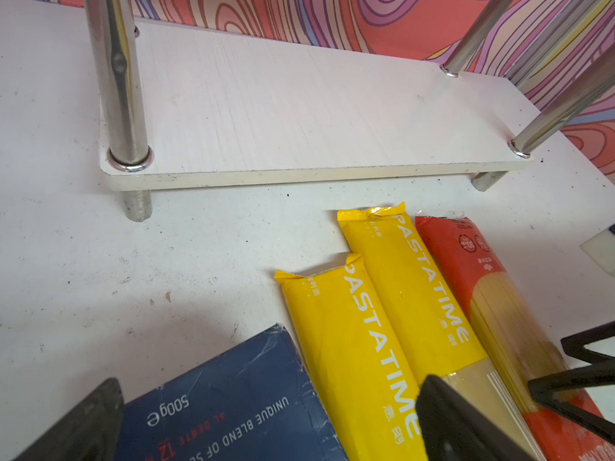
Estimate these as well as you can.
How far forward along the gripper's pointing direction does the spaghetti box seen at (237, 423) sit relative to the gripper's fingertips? 27 mm forward.
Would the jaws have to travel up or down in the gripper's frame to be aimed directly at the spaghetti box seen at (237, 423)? Move down.
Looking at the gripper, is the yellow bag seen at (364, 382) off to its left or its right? My answer: right.
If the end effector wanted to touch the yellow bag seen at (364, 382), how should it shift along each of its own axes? Move the gripper 71 mm right, 102 mm down and 83 mm forward.
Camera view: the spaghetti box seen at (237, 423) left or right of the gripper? Confirmed: left.
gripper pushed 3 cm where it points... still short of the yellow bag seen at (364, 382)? Yes
